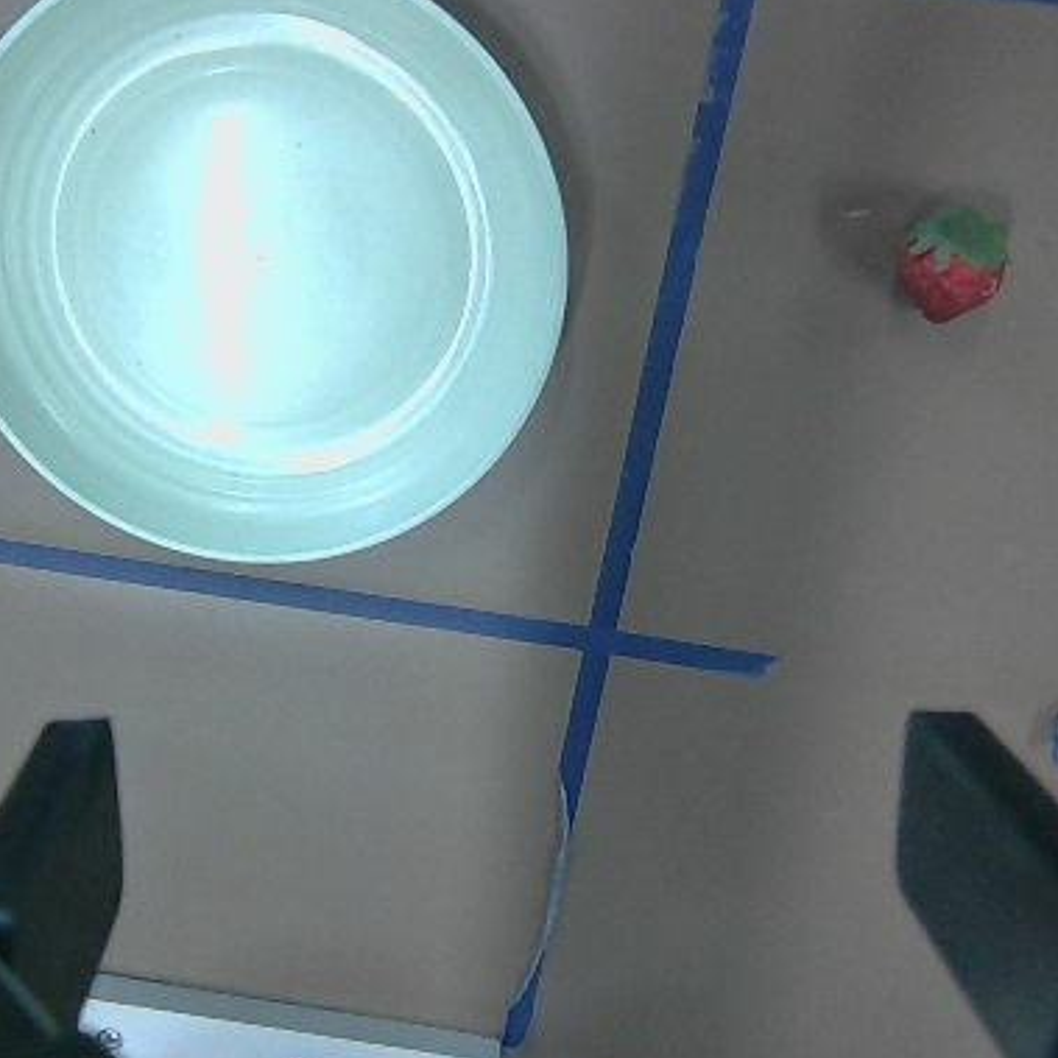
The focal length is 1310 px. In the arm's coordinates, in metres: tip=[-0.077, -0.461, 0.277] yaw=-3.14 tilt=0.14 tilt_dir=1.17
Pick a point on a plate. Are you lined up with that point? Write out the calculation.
Plate: pixel (252, 216)
Spot straight below the gripper: (514, 275)
Gap right in the picture ≈ -0.082 m
Gap up in the picture ≈ 0.017 m
Picture right, in the arm's axes = (cos(yaw), sin(yaw)) = (cos(-3.14), sin(-3.14)) = (-1.000, -0.002)
Picture up, in the arm's axes = (-sin(yaw), cos(yaw)) = (0.002, -1.000)
Move = gap right · picture right + gap up · picture up = -0.082 · (-1.000, -0.002) + 0.017 · (0.002, -1.000) = (0.082, -0.017) m
Goal = tip + move = (-0.077, -0.461) + (0.082, -0.017) = (0.005, -0.478) m
Length of the move = √(0.082² + (-0.017)²) = 0.084 m
Lined up (within 0.02 m)? 0.084 ≥ 0.02, so no
